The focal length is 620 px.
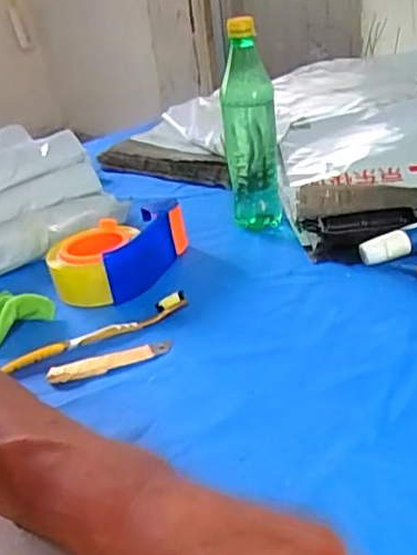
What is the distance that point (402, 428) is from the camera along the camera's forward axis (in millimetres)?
440

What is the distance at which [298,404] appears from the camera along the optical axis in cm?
47.3

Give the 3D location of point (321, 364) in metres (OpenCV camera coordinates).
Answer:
(0.095, 0.073, 0.511)

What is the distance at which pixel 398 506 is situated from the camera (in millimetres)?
380

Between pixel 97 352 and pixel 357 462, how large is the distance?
0.262 m

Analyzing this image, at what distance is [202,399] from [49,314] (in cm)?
21.3

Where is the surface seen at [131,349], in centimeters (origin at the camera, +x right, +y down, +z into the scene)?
(-6.9, 6.5, 56.0)

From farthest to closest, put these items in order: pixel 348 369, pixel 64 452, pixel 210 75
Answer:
pixel 210 75
pixel 348 369
pixel 64 452

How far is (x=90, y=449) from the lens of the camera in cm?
27.9

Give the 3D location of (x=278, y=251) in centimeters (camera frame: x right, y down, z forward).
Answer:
(8.1, -3.0, 71.4)

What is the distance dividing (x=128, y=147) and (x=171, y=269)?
0.463 m

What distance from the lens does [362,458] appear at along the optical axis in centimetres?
42.3

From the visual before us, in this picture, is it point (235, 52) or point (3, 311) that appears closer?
point (3, 311)

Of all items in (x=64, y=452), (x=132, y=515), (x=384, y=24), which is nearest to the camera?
(x=132, y=515)

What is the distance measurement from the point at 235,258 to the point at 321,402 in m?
0.272

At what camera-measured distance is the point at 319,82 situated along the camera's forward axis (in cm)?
136.5

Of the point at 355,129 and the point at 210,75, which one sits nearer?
the point at 355,129

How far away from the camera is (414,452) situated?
41.8 cm

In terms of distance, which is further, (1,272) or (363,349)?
(1,272)

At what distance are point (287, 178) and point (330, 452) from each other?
0.476 meters

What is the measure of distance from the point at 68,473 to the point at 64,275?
0.397 m

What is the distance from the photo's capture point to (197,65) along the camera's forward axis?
226.0 cm

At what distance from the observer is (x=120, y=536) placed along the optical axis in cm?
24.1
